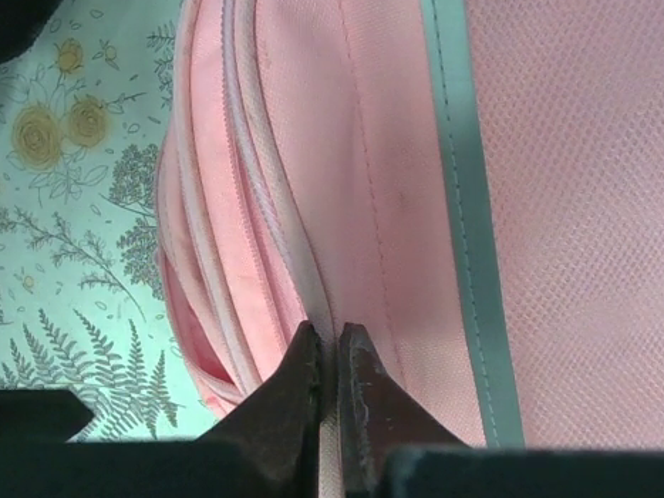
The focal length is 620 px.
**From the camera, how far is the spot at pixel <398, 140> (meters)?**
0.158 meters.

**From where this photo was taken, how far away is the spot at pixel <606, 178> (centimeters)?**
15.7 centimeters.

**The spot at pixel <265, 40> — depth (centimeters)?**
13.9 centimeters.

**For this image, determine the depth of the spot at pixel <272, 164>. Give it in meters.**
0.134 meters.

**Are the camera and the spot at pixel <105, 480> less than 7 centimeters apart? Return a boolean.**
True

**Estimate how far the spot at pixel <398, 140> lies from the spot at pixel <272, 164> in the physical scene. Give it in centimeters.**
4.0 centimeters.

